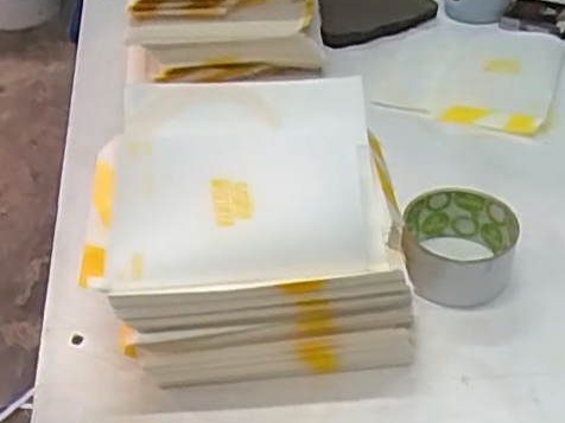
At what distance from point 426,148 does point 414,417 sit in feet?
1.093

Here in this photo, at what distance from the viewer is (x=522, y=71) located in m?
0.779

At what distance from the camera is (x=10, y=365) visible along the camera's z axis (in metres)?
1.410

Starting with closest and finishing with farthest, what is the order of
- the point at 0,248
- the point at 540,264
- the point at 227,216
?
the point at 227,216
the point at 540,264
the point at 0,248

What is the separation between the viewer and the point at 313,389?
0.492 metres

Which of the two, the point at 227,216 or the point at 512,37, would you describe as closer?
the point at 227,216

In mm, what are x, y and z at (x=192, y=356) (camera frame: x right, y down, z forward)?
(-58, 94, 476)

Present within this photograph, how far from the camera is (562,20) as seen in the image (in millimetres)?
856

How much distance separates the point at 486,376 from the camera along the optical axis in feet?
1.648

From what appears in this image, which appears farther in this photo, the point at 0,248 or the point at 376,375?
the point at 0,248

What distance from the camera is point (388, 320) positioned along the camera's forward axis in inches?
18.83

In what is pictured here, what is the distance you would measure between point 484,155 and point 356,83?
21.2 centimetres

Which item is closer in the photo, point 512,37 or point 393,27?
point 512,37

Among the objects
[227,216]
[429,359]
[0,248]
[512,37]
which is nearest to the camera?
[227,216]

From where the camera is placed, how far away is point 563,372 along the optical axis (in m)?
0.499

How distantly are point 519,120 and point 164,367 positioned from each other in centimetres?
43.0

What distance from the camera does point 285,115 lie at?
1.742 ft

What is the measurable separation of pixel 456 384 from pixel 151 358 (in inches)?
8.00

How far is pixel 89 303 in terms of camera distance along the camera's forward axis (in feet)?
1.795

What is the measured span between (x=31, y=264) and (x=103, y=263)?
4.327 feet

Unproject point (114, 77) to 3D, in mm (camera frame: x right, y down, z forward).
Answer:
(-186, -148, 811)

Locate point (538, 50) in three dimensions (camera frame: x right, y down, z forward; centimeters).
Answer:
(27.4, -17.3, 81.1)

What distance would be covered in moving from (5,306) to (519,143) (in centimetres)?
119.0
